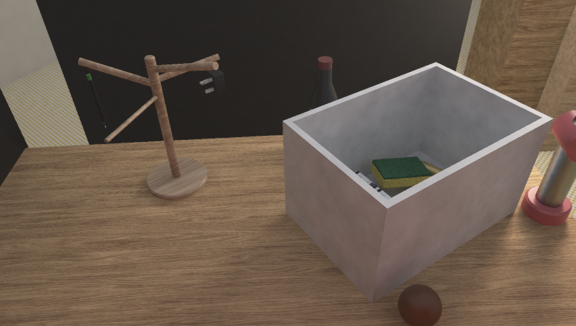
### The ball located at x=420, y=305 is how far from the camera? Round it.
67 centimeters.

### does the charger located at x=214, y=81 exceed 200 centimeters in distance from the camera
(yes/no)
No.

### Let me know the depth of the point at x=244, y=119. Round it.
151 centimeters.

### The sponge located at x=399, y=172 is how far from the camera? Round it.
92 centimeters.

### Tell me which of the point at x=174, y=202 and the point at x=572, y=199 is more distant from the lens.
The point at x=572, y=199.

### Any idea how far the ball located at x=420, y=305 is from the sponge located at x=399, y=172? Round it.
31 centimeters.

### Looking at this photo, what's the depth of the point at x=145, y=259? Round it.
83 centimeters.

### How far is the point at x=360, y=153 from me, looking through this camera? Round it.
94 centimeters.

